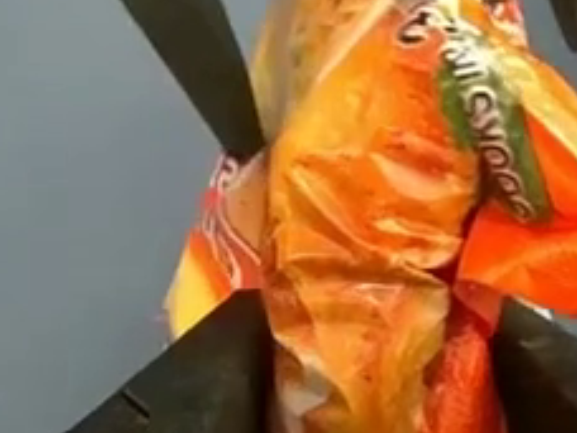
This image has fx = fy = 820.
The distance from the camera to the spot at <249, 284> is 4 in.
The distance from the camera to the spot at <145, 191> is 9 in.
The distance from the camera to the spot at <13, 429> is 8 in.
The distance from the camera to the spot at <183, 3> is 5 in.
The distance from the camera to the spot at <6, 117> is 10 in.
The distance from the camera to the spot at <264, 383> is 4 in.
